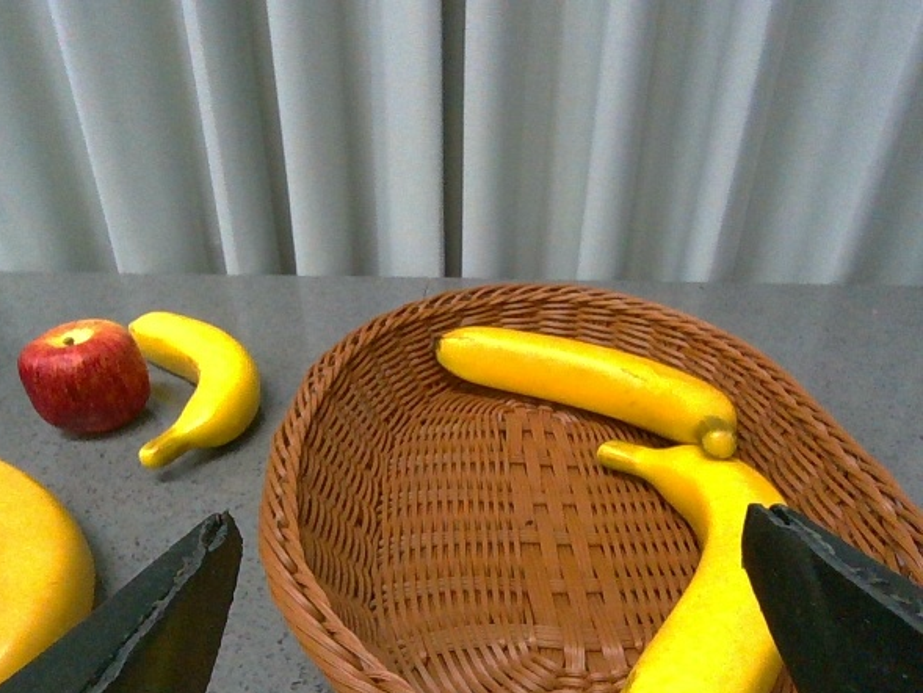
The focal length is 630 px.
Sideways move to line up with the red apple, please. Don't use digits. Left: twenty-one centimetres
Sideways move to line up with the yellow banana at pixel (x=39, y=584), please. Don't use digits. Left: sixteen centimetres
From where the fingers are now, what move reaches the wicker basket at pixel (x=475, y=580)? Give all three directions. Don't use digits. Right: one centimetre; down: fourteen centimetres; forward: twelve centimetres
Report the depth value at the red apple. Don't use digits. Thirty-six centimetres
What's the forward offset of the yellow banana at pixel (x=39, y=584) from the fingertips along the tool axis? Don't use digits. Ten centimetres
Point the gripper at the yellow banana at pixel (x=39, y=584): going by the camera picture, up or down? Down
